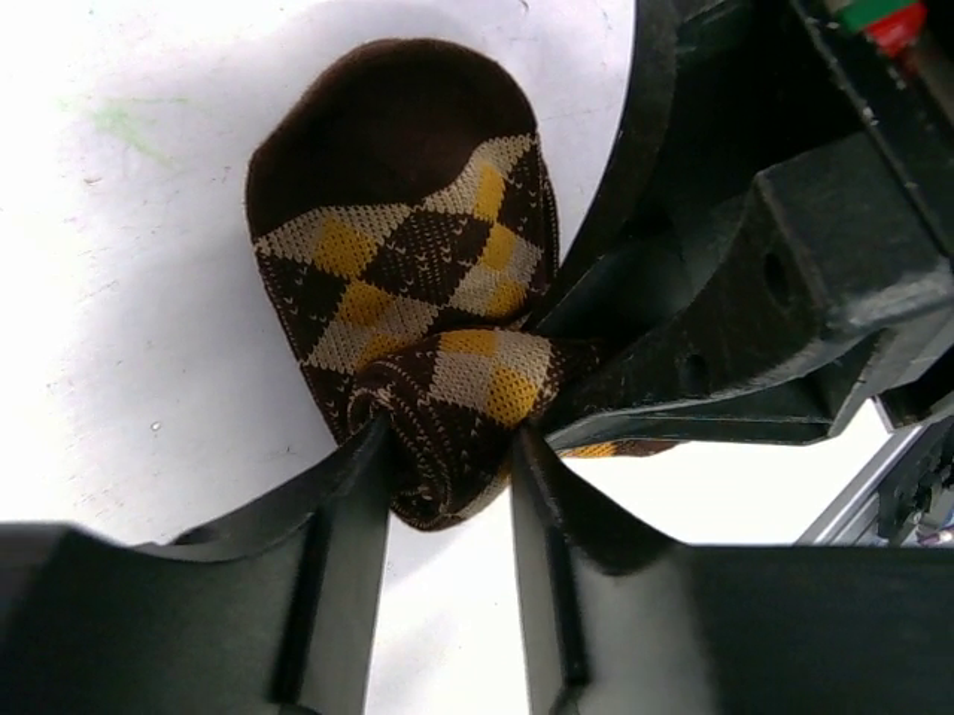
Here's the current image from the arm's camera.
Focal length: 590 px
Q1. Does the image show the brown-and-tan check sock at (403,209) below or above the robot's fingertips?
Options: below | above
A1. above

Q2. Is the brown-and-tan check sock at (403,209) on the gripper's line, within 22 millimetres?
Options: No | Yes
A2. No

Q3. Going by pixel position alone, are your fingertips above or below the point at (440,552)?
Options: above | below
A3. above

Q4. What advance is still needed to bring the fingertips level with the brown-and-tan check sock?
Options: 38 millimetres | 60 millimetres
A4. 38 millimetres

